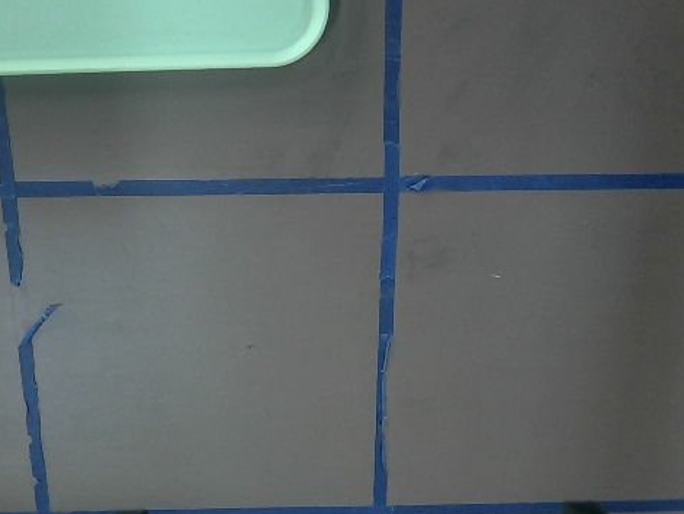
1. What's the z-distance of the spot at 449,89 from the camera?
It's 42.1 cm away.
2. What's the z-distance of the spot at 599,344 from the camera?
It's 46.8 cm away.
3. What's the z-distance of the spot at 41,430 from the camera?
It's 45.0 cm away.
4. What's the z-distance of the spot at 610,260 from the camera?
It's 45.5 cm away.
